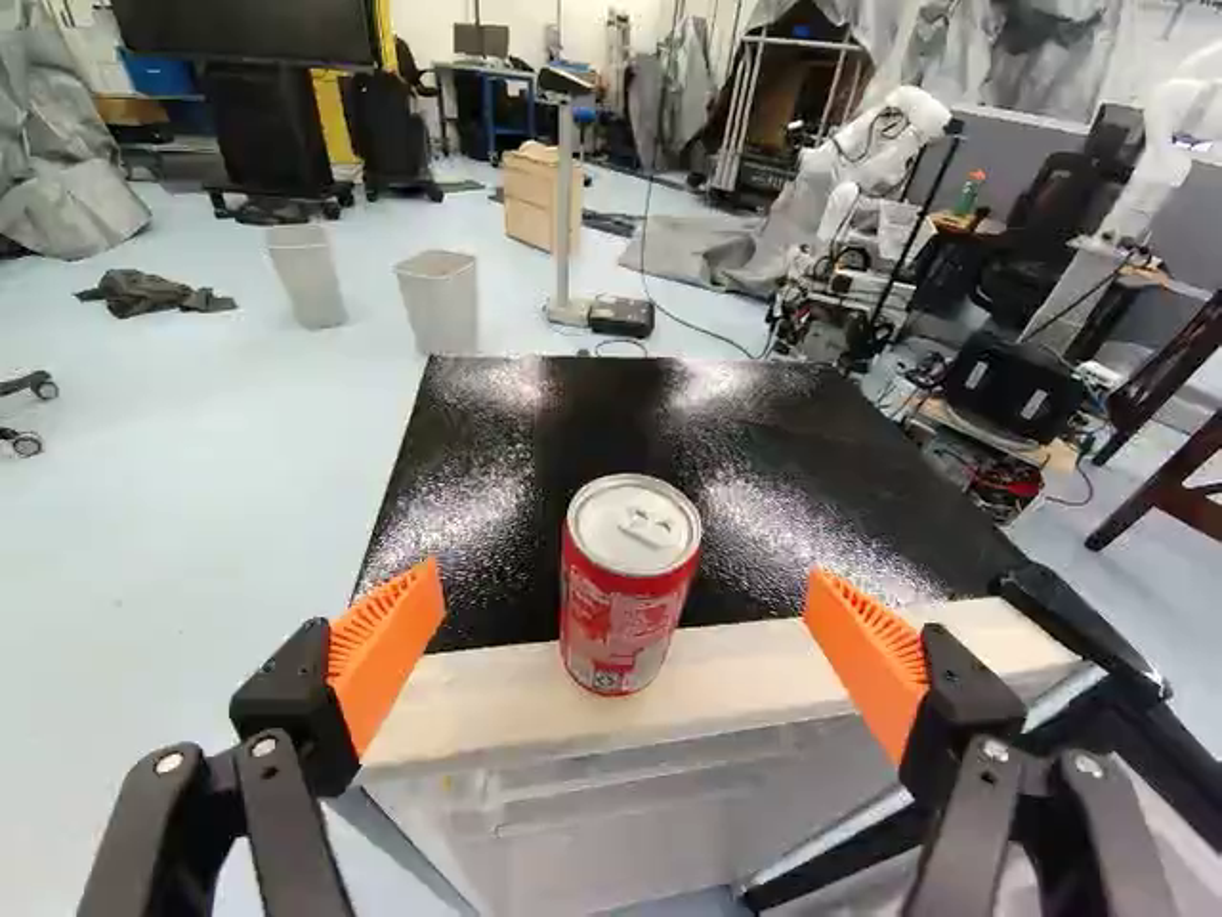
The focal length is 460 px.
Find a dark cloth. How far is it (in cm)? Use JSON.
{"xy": [128, 291], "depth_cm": 203.0}
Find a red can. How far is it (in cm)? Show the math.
Pixel: (631, 545)
Edge pixels: (563, 583), (689, 586)
Apparent size = sqrt((689 - 563)^2 + (586 - 583)^2) = 126 px
Physical size ≈ 5.1 cm
Distance = focal length * physical size / apparent size = 460 * 5.1 / 126 = 18.6 cm
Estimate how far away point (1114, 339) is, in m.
2.18
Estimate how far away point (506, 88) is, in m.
5.53
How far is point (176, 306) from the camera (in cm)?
215.3
